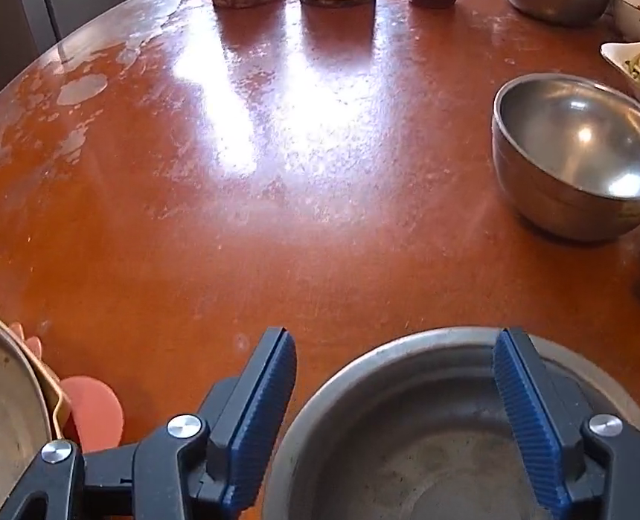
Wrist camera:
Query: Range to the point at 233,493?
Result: Roughly 7.6 cm
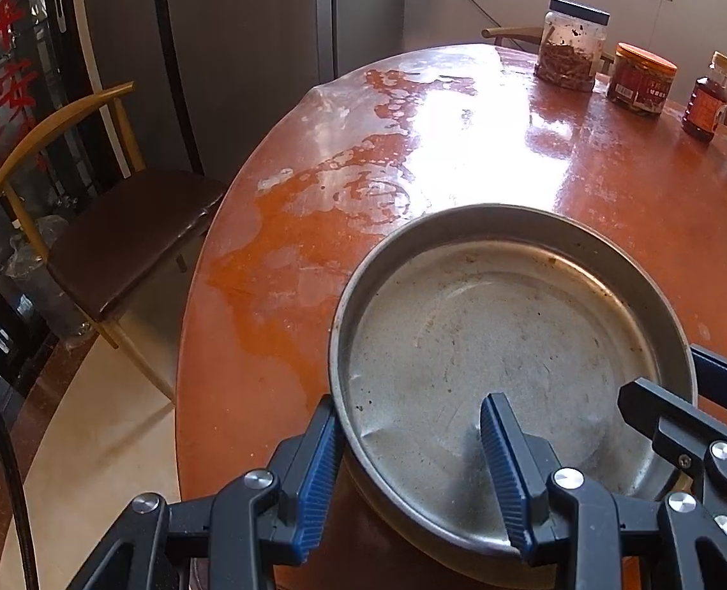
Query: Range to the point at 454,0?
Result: Roughly 105.1 cm
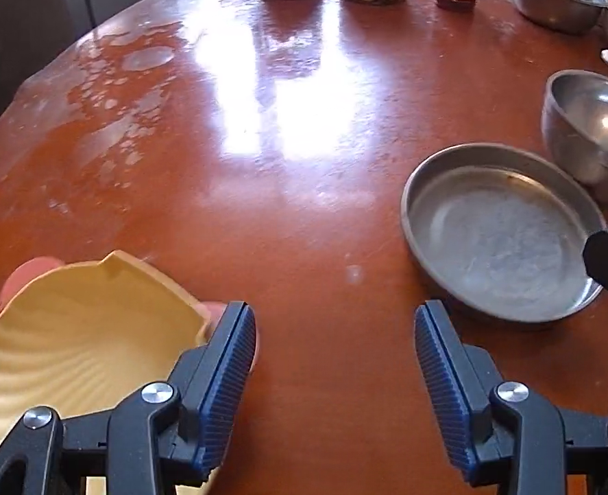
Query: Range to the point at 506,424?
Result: Roughly 7.0 cm
